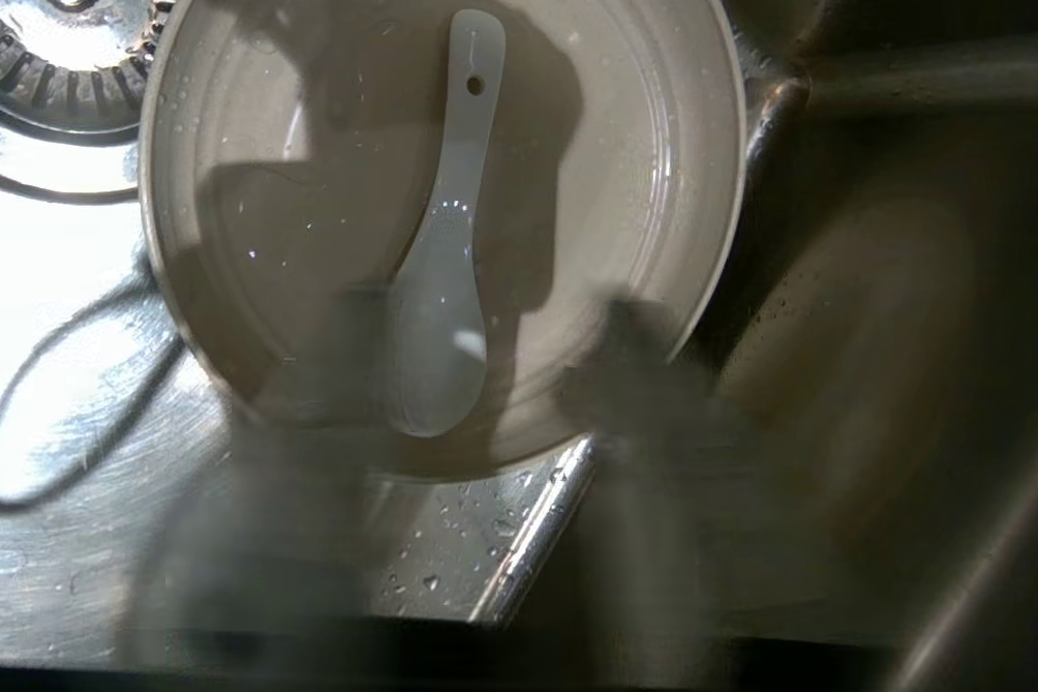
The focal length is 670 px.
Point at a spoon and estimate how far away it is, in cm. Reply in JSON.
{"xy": [446, 248], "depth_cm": 22.7}
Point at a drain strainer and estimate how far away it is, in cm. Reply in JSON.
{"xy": [18, 63], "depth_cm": 19.3}
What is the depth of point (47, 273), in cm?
21.0
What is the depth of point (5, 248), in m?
0.205
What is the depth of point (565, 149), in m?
0.240
